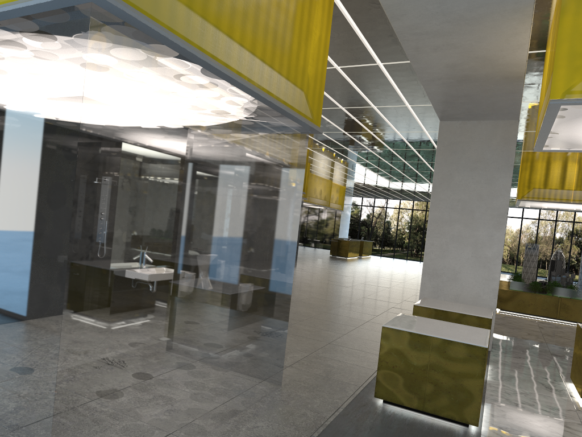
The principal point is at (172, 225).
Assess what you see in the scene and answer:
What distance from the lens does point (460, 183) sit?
11720 millimetres

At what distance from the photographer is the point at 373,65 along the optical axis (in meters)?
10.1

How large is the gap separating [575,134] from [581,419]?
4.25m

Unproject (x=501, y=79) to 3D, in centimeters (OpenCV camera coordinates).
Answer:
(579, -256, 853)

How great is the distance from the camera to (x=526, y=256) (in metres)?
19.5

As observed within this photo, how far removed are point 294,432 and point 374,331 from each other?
287 inches

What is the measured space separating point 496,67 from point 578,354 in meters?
5.29

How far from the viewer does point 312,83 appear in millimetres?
6830

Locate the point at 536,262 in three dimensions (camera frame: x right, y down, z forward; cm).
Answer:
(1442, 143, 1925)

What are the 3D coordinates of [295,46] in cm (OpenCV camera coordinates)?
(156, -228, 618)

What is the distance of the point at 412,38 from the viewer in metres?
7.14

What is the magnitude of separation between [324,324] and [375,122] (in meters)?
6.95

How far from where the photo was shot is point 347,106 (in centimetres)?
1368

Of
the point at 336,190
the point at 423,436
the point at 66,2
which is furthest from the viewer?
the point at 336,190

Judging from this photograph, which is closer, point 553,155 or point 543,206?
point 553,155

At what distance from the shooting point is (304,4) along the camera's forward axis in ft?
20.7

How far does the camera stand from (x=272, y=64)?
5670mm

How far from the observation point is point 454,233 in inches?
463

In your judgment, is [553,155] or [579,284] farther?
[579,284]

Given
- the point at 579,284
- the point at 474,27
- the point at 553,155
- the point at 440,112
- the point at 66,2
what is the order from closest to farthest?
the point at 66,2 → the point at 474,27 → the point at 440,112 → the point at 553,155 → the point at 579,284

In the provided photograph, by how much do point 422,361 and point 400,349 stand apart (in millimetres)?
303

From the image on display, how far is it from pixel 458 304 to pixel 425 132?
26.5 feet

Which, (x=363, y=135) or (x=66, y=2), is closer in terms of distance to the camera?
(x=66, y=2)
